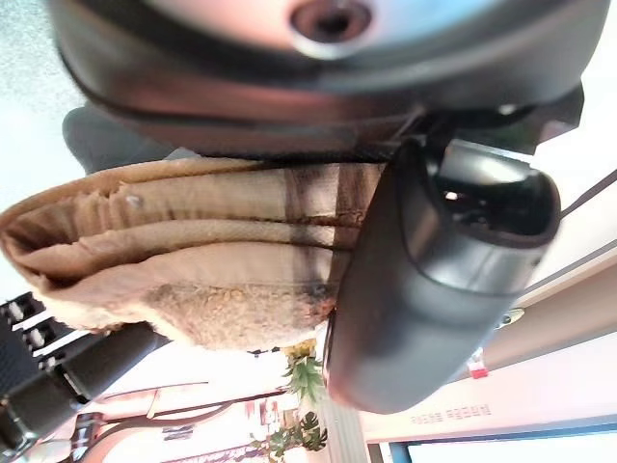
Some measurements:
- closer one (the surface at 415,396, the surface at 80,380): surface at 415,396
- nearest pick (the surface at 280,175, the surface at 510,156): surface at 510,156
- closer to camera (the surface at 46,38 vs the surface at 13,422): surface at 13,422
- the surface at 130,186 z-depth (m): 0.085
